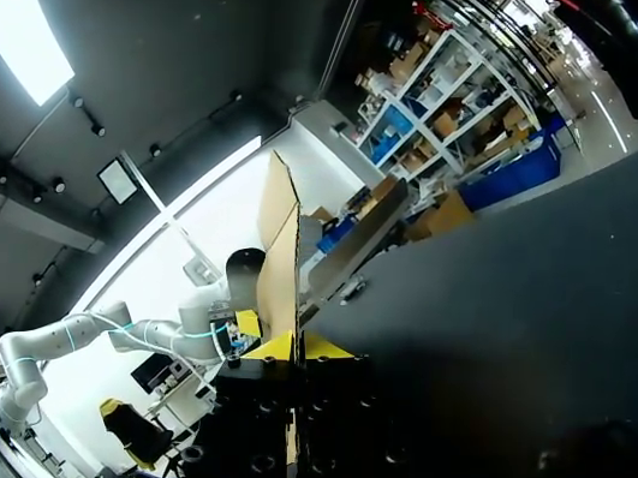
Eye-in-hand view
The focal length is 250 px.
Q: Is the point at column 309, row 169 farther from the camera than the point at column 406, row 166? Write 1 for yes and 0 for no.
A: 1
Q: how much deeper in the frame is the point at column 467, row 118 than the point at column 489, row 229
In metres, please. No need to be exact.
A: The gap is 1.6 m.
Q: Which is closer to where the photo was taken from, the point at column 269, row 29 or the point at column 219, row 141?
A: The point at column 269, row 29 is closest.
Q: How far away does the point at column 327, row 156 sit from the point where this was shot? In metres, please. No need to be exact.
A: 3.8 m or so.
